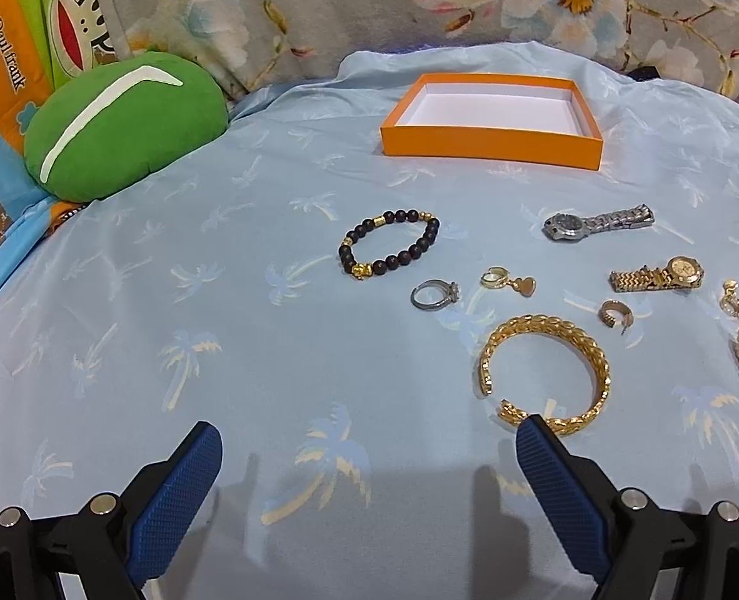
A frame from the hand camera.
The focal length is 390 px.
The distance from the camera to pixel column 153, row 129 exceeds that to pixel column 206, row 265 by 211 mm.
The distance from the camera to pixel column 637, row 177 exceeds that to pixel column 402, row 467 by 138 mm.
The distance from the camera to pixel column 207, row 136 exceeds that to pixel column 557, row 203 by 276 mm.
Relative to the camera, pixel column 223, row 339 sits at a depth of 198 mm.
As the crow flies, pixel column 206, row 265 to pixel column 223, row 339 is 85 mm.
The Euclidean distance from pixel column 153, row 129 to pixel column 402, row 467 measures 574 mm.
